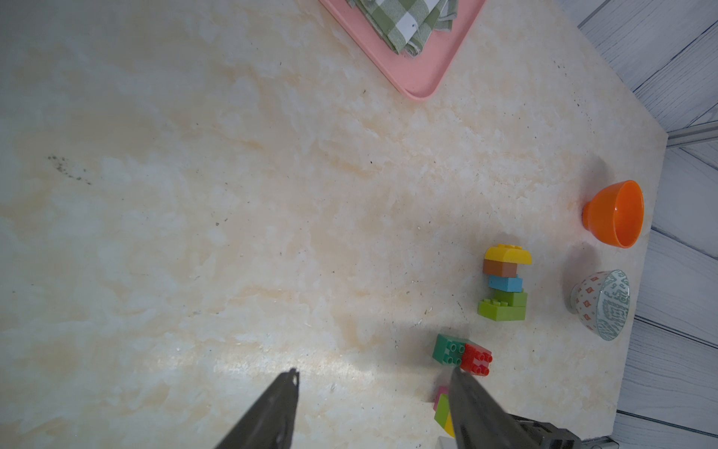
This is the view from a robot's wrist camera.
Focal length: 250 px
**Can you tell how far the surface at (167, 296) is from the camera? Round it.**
around 21 centimeters

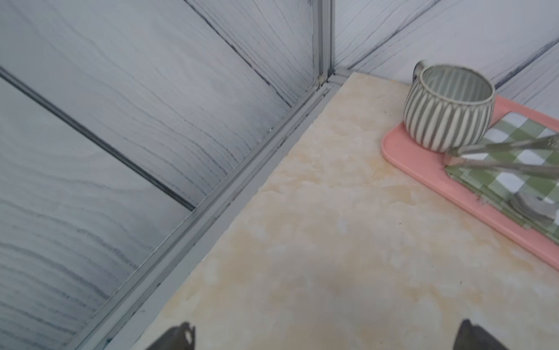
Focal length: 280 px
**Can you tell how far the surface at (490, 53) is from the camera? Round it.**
around 37 centimeters

